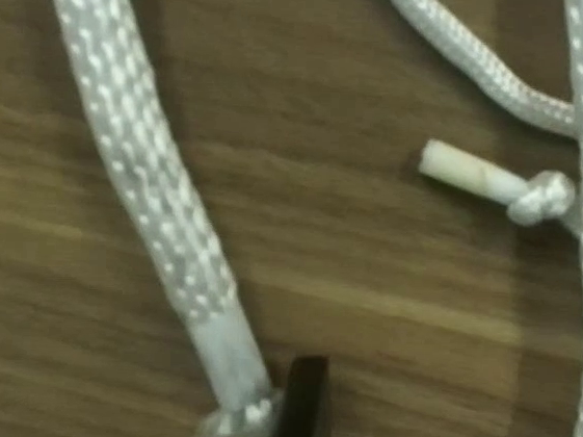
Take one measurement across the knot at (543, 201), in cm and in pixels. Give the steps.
Actual span: about 1.2 cm
Opposite edges: (526, 225), (565, 174)
Span in pixels = sqrt((565 - 526)^2 + (225 - 174)^2) = 64 px
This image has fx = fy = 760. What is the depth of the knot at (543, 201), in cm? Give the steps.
Distance = focal length * actual span / span in pixels = 760 * 1.2 / 64 = 14.2 cm
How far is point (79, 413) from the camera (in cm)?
16.3
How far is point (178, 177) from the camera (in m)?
0.14
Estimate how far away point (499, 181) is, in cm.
15.3
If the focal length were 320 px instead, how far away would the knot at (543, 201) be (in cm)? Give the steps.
Distance = focal length * actual span / span in pixels = 320 * 1.2 / 64 = 6.0 cm
